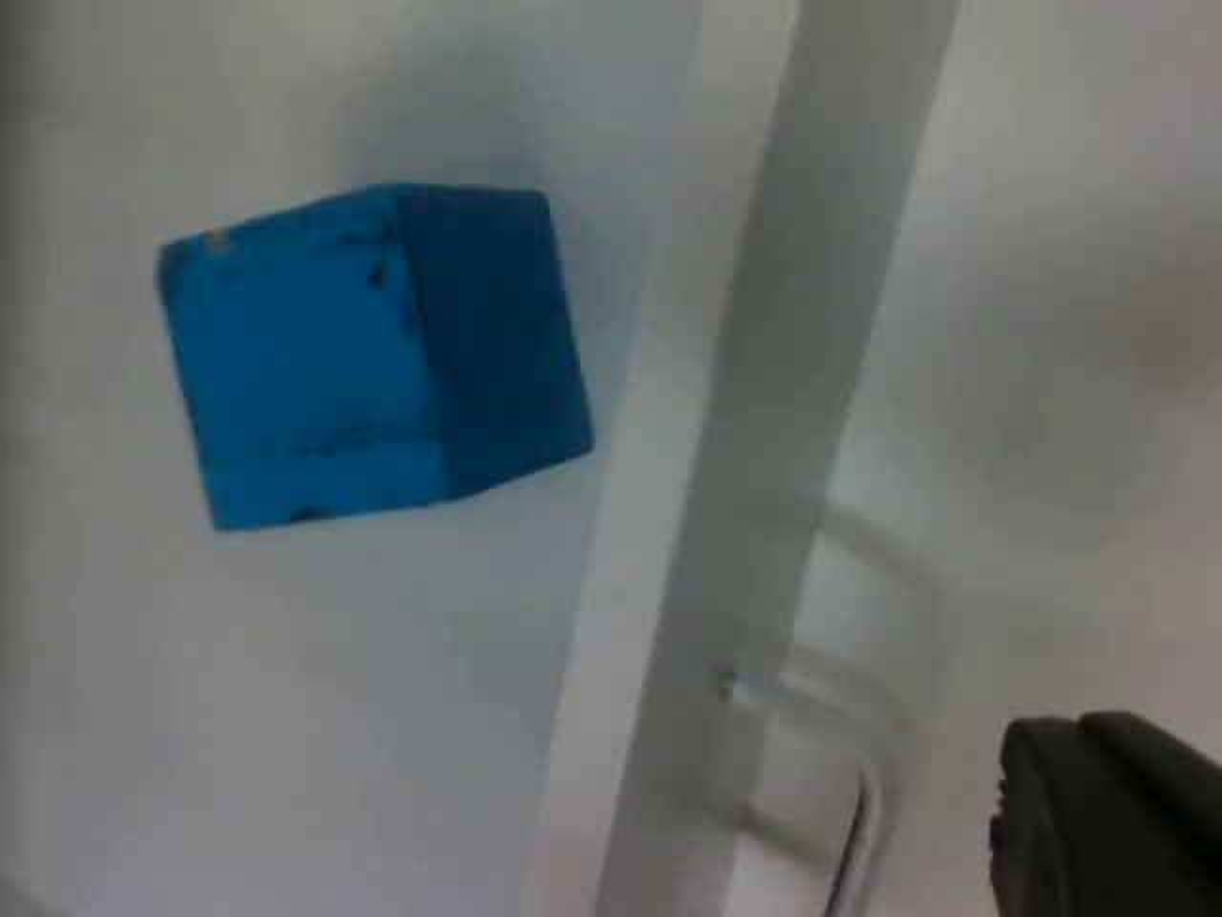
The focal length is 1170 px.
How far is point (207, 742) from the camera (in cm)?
31.5
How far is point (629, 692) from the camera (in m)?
0.166
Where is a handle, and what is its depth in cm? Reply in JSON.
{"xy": [808, 715], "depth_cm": 21.5}
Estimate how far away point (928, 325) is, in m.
0.196
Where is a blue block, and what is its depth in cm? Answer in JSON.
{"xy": [375, 352], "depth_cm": 18.6}
